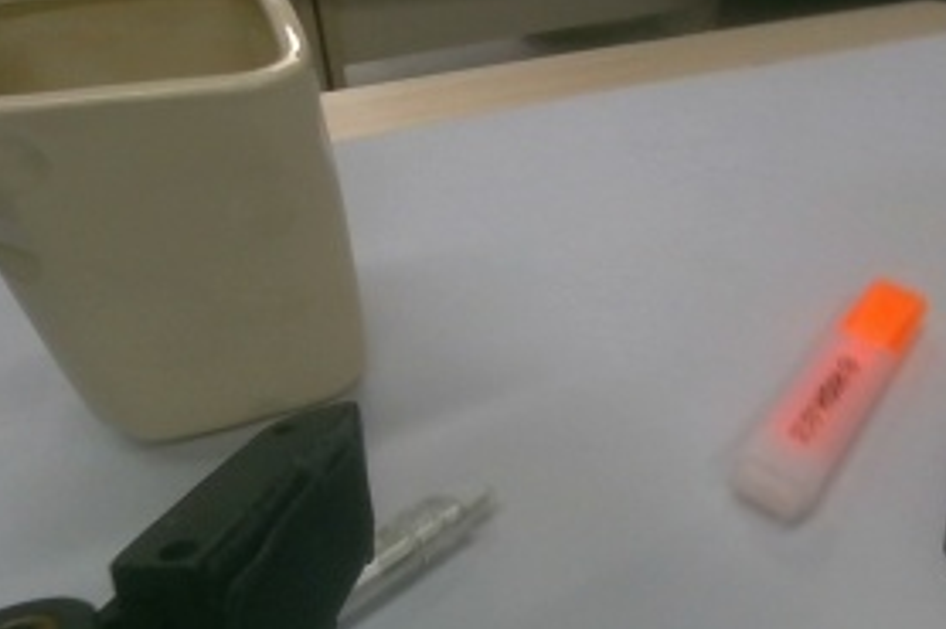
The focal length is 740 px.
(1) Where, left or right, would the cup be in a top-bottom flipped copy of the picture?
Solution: left
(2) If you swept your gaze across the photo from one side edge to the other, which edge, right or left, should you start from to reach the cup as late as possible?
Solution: right
